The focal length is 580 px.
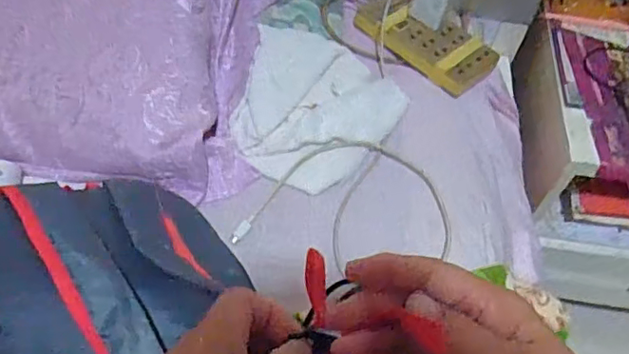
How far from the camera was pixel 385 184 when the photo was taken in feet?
2.090

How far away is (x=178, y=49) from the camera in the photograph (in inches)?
24.22

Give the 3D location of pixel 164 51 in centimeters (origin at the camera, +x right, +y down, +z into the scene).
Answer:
(-15.7, -13.1, 61.1)

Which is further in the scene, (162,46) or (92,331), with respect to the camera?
(162,46)

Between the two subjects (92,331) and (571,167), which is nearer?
(92,331)

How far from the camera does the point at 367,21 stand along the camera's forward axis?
2.546 ft

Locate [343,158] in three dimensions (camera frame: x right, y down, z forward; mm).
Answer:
(32, -20, 643)

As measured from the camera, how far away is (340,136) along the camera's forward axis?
2.128 feet

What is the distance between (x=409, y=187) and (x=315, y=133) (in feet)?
0.394

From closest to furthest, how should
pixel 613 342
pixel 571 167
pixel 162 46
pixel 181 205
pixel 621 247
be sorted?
pixel 181 205 → pixel 162 46 → pixel 571 167 → pixel 621 247 → pixel 613 342

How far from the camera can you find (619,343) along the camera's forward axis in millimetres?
1064

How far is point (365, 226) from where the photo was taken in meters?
0.610

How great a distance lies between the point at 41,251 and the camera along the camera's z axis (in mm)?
442

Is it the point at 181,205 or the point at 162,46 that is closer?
the point at 181,205

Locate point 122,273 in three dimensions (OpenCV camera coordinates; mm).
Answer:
(-151, 76, 457)

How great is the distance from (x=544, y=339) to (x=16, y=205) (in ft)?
1.318

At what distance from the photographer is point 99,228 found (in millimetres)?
477

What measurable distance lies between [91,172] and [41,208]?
0.143m

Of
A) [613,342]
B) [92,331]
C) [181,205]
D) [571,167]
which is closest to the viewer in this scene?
[92,331]

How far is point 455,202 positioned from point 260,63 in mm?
277

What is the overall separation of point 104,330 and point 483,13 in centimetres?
66.2

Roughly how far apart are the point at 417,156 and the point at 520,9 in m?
0.338

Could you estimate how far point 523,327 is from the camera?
25.9 cm
